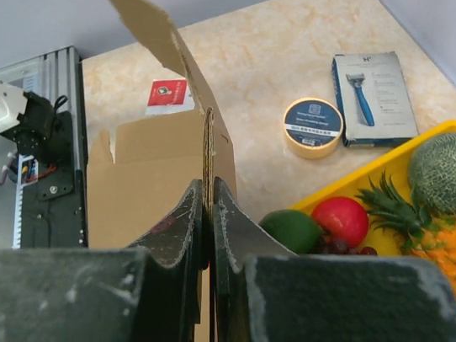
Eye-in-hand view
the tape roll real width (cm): 9.9
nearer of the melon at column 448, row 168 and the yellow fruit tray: melon
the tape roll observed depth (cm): 56.8
